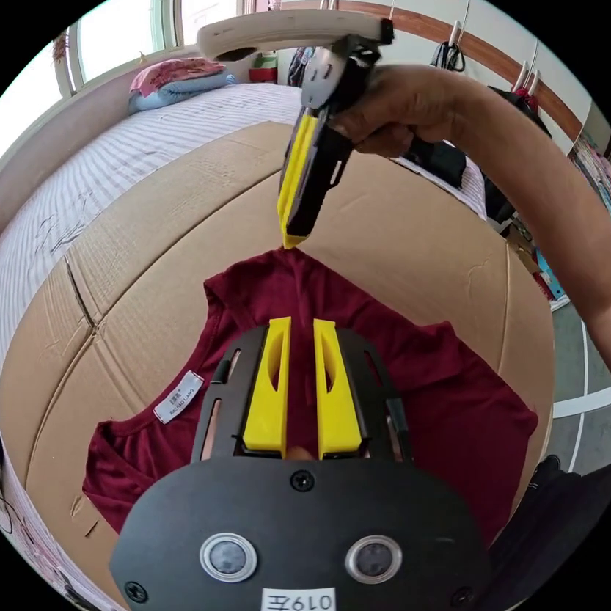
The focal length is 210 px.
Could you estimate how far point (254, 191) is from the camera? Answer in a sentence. The distance from the camera to point (254, 191) is 40.9 centimetres.
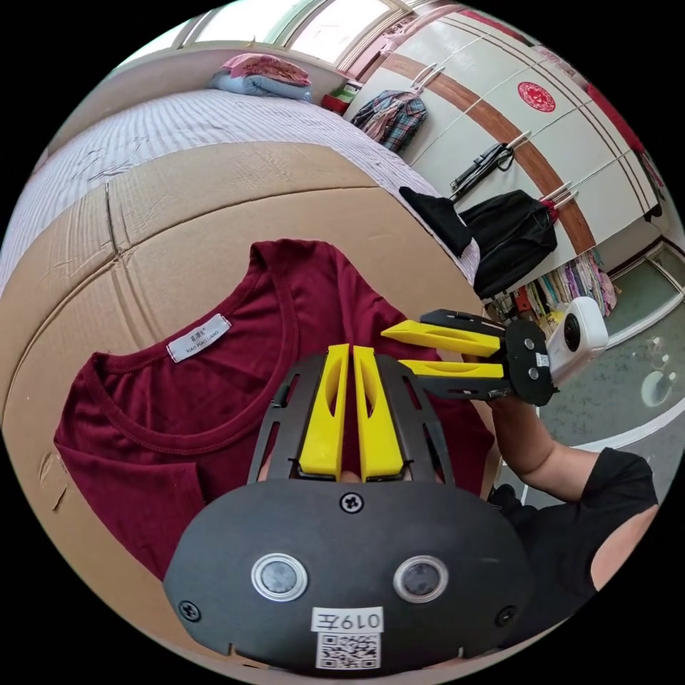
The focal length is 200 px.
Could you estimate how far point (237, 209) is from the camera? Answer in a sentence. The distance from the camera to point (237, 209) is 30.2 centimetres.
